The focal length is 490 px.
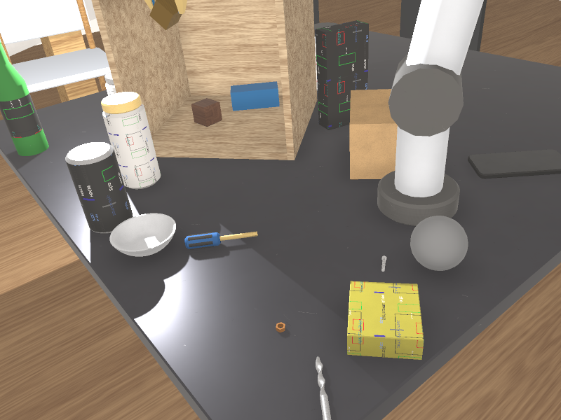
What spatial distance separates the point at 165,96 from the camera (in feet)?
3.424

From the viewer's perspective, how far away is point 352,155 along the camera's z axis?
0.785m

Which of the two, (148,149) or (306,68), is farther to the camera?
(306,68)

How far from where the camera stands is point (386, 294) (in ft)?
1.764

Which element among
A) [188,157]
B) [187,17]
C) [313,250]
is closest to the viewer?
[313,250]

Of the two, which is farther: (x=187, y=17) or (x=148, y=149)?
(x=187, y=17)

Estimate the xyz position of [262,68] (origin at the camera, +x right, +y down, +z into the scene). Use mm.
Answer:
(-40, -316, 1104)

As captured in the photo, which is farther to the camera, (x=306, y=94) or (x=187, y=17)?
(x=187, y=17)

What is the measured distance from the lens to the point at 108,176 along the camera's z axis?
2.261 ft

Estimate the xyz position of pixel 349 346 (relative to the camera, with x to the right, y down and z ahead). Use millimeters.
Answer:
(70, 139, 502)

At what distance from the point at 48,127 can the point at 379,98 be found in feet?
2.432

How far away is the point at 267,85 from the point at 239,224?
1.474 ft

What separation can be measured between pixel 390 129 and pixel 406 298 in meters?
0.313

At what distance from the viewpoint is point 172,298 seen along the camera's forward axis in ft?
1.977

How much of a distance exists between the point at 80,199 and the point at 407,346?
1.599 feet

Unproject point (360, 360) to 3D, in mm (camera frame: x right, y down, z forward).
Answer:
(81, 153, 503)

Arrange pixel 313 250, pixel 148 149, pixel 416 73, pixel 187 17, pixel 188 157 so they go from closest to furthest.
1. pixel 416 73
2. pixel 313 250
3. pixel 148 149
4. pixel 188 157
5. pixel 187 17

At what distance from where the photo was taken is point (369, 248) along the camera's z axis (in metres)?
0.653

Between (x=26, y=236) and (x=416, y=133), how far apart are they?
1716 mm

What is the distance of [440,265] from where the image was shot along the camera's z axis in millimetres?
577

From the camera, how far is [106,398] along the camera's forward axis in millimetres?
1239

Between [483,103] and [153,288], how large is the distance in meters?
0.781

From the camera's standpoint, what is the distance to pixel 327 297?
583 millimetres
